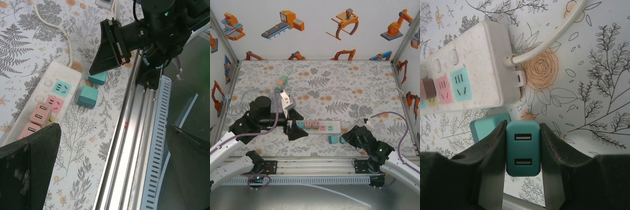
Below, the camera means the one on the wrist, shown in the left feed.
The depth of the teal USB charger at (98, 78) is 42 cm.
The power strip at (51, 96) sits 37 cm from the camera.
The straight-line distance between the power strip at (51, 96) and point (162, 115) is 30 cm.
